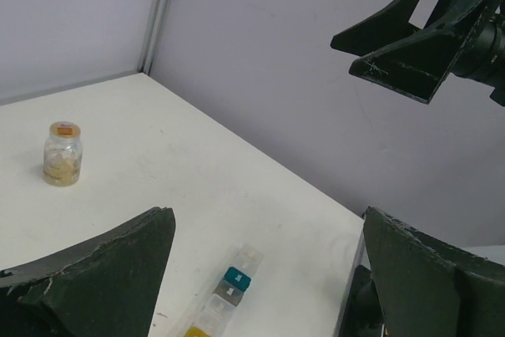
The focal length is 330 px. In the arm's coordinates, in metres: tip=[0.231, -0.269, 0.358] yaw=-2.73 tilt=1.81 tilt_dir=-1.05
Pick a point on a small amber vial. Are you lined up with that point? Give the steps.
Small amber vial: at (63, 149)
Spot straight below the gripper: below the picture
Gap right in the picture ≈ -0.219 m
Gap up in the picture ≈ 0.292 m
Picture right, in the arm's axes = (cos(yaw), sin(yaw)) = (cos(-2.73), sin(-2.73)) = (-0.916, -0.400)
Picture up, in the arm's axes = (-sin(yaw), cos(yaw)) = (0.400, -0.916)
Move = gap right · picture right + gap up · picture up = -0.219 · (-0.916, -0.400) + 0.292 · (0.400, -0.916) = (0.317, -0.180) m
Target = tip + move = (0.231, -0.269) + (0.317, -0.180) = (0.548, -0.449) m
Length of the move = √(0.317² + (-0.180)²) = 0.365 m
Lined up (within 0.02 m)? 0.365 ≥ 0.02, so no
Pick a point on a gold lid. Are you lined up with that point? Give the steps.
Gold lid: at (61, 129)
Spot straight below the gripper: below the picture
Gap right in the picture ≈ -0.229 m
Gap up in the picture ≈ 0.305 m
Picture right, in the arm's axes = (cos(yaw), sin(yaw)) = (cos(-2.73), sin(-2.73)) = (-0.916, -0.400)
Picture up, in the arm's axes = (-sin(yaw), cos(yaw)) = (0.400, -0.916)
Move = gap right · picture right + gap up · picture up = -0.229 · (-0.916, -0.400) + 0.305 · (0.400, -0.916) = (0.332, -0.188) m
Target = tip + move = (0.231, -0.269) + (0.332, -0.188) = (0.563, -0.457) m
Length of the move = √(0.332² + (-0.188)²) = 0.382 m
Lined up (within 0.02 m)? 0.382 ≥ 0.02, so no
